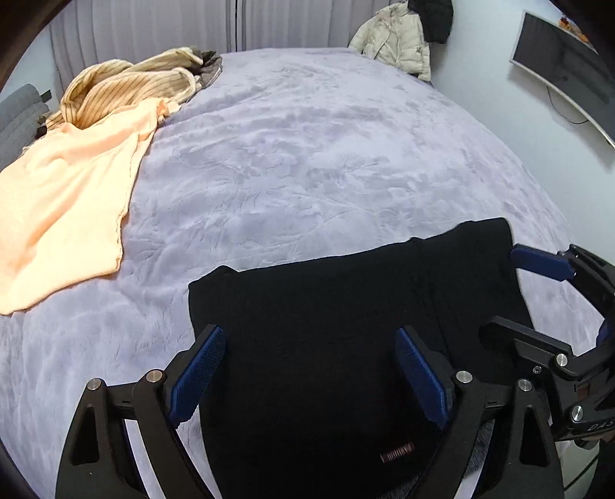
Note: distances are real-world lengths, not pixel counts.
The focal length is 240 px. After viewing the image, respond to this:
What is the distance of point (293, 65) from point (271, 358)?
86.1 cm

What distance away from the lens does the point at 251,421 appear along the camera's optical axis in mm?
108

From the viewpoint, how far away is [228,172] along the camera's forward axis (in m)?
0.28

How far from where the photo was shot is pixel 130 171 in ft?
0.87

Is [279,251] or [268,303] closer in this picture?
[268,303]

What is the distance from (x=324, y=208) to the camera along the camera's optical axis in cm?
25.4

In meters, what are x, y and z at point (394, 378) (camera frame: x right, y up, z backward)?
(0.049, -0.068, -0.119)

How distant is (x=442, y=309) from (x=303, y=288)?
0.319 feet

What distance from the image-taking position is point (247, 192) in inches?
10.27

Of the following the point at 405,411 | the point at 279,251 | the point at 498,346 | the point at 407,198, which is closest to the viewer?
the point at 498,346

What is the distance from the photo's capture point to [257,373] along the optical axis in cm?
12.4

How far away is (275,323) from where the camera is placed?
14.2 cm

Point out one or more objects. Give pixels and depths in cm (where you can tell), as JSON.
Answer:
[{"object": "small reddish label", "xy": [397, 453]}, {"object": "lilac fleece bed cover", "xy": [308, 154], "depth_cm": 29.8}, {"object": "black folded pants", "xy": [346, 307], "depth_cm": 14.6}, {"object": "peach-coloured soft garment", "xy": [65, 200]}, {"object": "cream striped knitted sweater", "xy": [127, 85]}, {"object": "flat dark screen", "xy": [565, 73]}]

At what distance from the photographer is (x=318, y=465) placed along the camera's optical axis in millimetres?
96

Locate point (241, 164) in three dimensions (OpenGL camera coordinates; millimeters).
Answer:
(-87, 126, -282)

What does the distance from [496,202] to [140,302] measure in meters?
0.50

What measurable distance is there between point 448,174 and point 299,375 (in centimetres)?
35.6

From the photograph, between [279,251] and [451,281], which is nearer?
[451,281]
